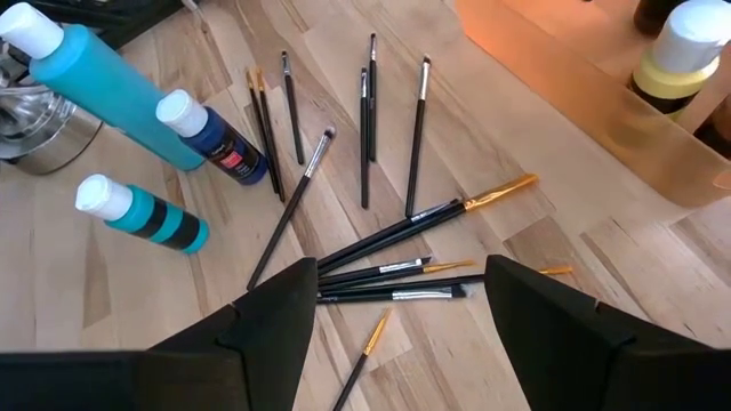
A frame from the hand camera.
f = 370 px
In the image, the white cap at column 103, row 194 is, relative to the small yellow paint bottle at column 681, row 58, on the left.
The side of the image the brown bottle at column 712, row 133 must move toward to reach the white cap at column 103, row 194 is the left.
In image terms, the vertical direction the small yellow paint bottle at column 681, row 58 must move to reach the brown bottle at column 712, row 133 is down.
